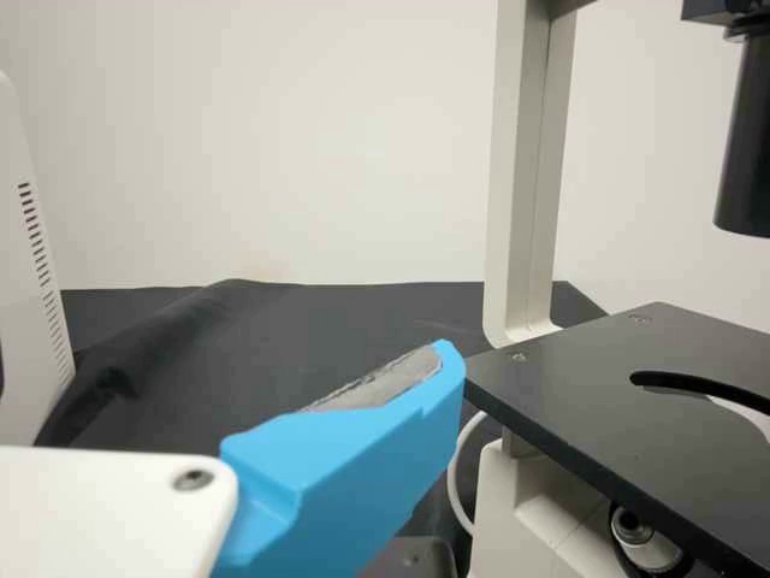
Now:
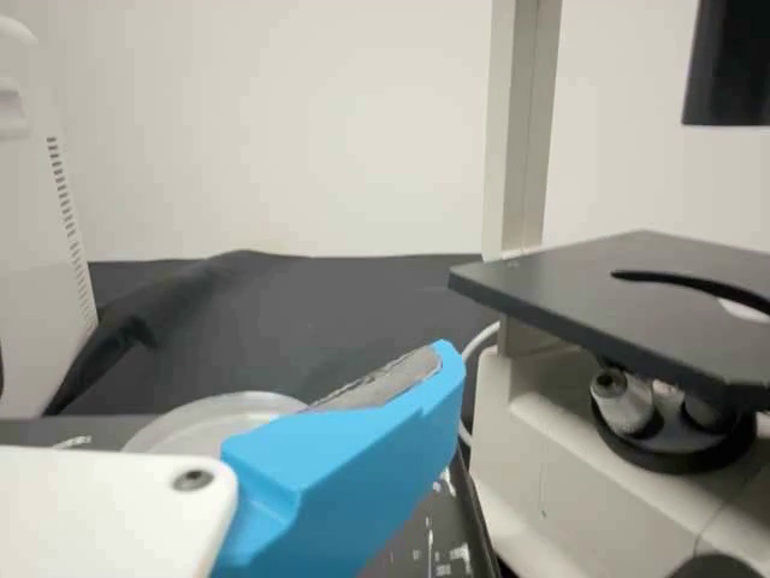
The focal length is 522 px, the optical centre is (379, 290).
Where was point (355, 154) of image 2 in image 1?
[349, 182]
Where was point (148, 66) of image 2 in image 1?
[137, 93]
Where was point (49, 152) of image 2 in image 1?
[22, 199]
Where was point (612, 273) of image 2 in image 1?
[632, 377]
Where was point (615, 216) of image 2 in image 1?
[615, 246]
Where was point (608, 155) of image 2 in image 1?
[607, 186]
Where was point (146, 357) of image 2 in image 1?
[125, 409]
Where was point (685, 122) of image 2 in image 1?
[718, 224]
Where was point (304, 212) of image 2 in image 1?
[297, 240]
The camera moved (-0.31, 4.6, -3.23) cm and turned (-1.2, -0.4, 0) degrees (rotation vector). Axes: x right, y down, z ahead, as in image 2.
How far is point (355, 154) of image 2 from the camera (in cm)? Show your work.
Same point in image 1: (349, 182)
Lens distortion: small
Corrected for the turn = (349, 182) rotated by (1.2, 0.4, 0) degrees = (353, 171)
Parallax in y = 171 - 154 = 17 px
Pixels from centre = 171 - 290 = -119 px
Depth = (focal length · move down - pixels from centre · move ahead) / parallax = (522 · 4.6 - (-119) · (-3.23)) / 17 = (2401.2 - 384.37) / 17 = 2016.83 / 17 = 118.6 cm
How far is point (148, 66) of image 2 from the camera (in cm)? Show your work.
Same point in image 1: (137, 93)
Lens distortion: small
Corrected for the turn = (137, 93) rotated by (1.2, 0.4, 0) degrees = (139, 81)
Parallax in y = 81 - 66 = 15 px
Pixels from centre = 81 - 290 = -209 px
Depth = (focal length · move down - pixels from centre · move ahead) / parallax = (522 · 4.6 - (-209) · (-3.23)) / 15 = (2401.2 - 675.07) / 15 = 1726.13 / 15 = 115.1 cm
